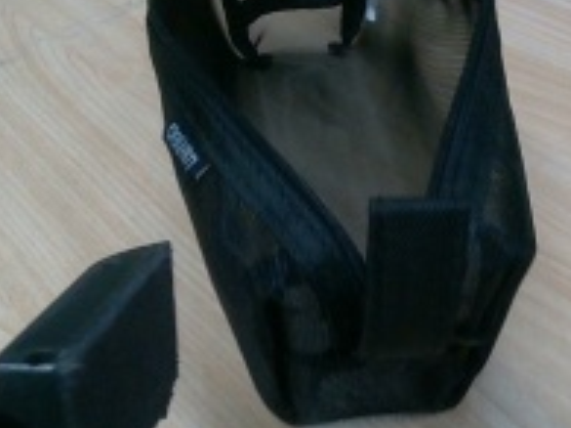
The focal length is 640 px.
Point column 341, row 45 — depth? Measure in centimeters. about 29.7 cm
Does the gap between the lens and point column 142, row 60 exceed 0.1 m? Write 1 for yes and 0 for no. 1
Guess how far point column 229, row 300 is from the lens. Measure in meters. about 0.151 m
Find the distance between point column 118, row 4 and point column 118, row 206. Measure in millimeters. about 165 mm
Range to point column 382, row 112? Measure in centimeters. about 26.9 cm
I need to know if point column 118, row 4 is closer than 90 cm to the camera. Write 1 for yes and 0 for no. 1
